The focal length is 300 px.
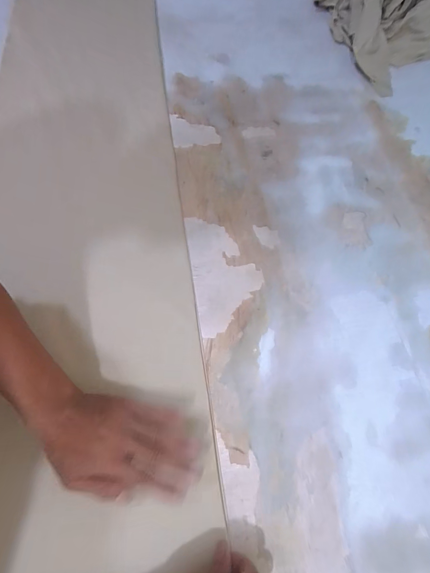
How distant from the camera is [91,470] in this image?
0.346m

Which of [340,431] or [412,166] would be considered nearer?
[340,431]

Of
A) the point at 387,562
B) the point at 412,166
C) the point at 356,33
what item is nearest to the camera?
the point at 387,562

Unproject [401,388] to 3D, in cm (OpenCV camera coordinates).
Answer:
(27.6, 15.2, 43.3)

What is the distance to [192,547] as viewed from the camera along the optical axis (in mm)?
360

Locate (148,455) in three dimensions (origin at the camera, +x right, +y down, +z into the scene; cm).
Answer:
(-7.6, 19.5, 35.5)

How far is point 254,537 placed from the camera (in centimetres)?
36.8

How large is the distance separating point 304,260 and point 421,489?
0.358 metres

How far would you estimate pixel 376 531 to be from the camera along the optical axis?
1.200 feet

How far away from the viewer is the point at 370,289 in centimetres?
49.3

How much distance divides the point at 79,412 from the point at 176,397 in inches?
4.73

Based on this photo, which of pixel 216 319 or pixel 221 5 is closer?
pixel 216 319

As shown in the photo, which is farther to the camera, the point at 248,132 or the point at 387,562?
the point at 248,132

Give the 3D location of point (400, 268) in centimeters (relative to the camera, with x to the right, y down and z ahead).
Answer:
(32.5, -3.1, 50.9)

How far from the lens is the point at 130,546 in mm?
365

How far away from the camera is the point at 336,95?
67.6 cm

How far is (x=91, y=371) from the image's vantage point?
439mm

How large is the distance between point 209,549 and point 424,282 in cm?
50.0

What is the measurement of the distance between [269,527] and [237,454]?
0.088m

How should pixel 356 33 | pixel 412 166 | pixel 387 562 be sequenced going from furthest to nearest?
pixel 356 33 → pixel 412 166 → pixel 387 562

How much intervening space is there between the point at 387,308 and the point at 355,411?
0.173m

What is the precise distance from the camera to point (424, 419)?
414 millimetres

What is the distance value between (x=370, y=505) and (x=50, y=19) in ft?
3.791
